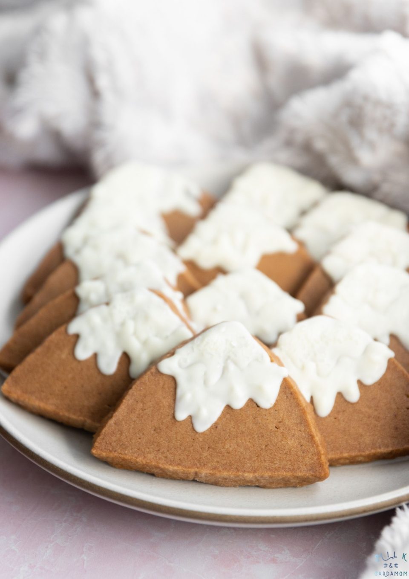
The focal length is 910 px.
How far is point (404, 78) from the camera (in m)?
0.36
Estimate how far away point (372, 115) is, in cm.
36.8
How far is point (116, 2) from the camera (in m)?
0.41
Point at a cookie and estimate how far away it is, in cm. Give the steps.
Position in the image: (229, 433)
Edge pixels: (111, 414), (314, 424)
Size in pixels = sqrt((314 - 111)^2 + (424 - 414)^2) = 203 px
Actual size ≈ 6.3 cm
Depth = focal length * actual size / size in pixels = 910 * 6.3 / 203 = 28.2 cm
